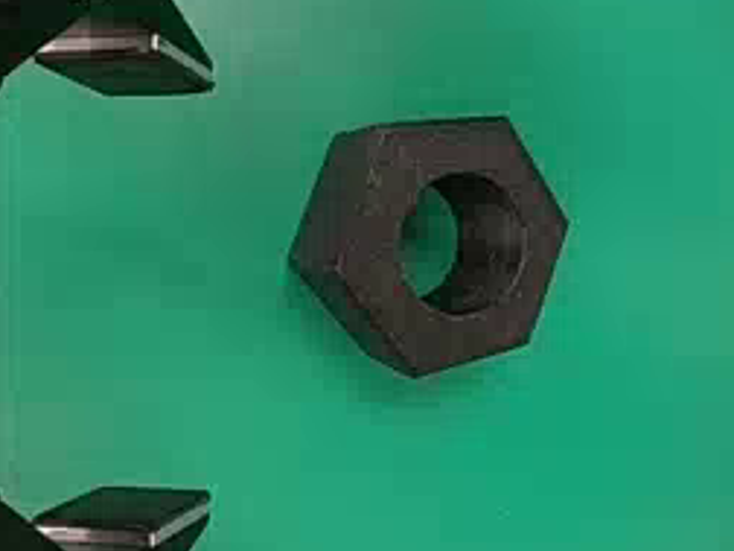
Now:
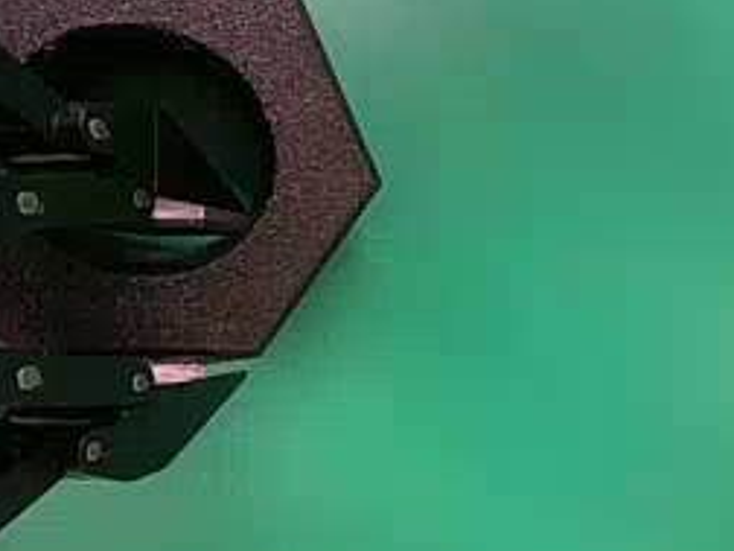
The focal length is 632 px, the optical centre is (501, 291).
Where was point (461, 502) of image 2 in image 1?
[596, 435]
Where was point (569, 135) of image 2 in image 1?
[625, 179]
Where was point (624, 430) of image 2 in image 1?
[681, 366]
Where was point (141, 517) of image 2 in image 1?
[423, 481]
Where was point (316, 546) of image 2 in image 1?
[519, 481]
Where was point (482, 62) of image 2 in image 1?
[571, 145]
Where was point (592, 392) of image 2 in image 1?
[660, 345]
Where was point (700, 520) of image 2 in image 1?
out of view
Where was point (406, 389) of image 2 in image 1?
[556, 366]
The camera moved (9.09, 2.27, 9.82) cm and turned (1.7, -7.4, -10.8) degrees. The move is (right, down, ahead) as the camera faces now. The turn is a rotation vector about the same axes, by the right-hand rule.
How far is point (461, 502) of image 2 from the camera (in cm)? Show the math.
Same point in image 1: (596, 435)
Lens distortion: small
Corrected for the turn = (596, 435) rotated by (-1.7, 7.4, 10.8) degrees = (650, 482)
Parallax in x = 650 − 461 = 189 px
Pixels from centre = 650 − 501 = 149 px
Depth = (focal length × move right − pixels from centre × move ahead) / parallax = (632 × 9.09 − 149 × 9.82) / 189 = (5744.88 − 1463.18) / 189 = 4281.7 / 189 = 22.7 cm
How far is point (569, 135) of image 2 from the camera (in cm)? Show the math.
Same point in image 1: (625, 179)
Lens distortion: small
Corrected for the turn = (625, 179) rotated by (-1.7, 7.4, 10.8) degrees = (729, 228)
Parallax in x = 729 − 569 = 160 px
Pixels from centre = 729 − 501 = 228 px
Depth = (focal length × move right − pixels from centre × move ahead) / parallax = (632 × 9.09 − 228 × 9.82) / 160 = (5744.88 − 2238.96) / 160 = 3505.92 / 160 = 21.9 cm
